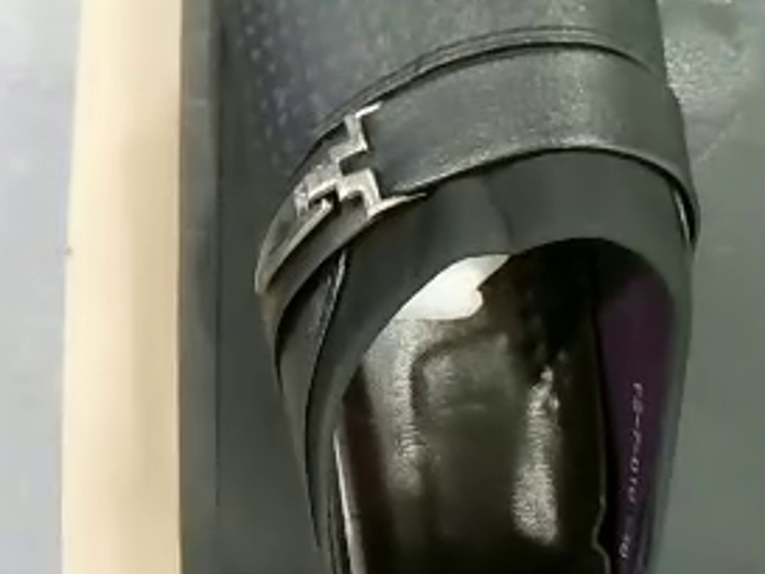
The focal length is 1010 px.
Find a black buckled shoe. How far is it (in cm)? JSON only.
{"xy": [446, 79], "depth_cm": 17.2}
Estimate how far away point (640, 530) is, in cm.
19.2
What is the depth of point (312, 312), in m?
0.185
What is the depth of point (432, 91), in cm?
17.2
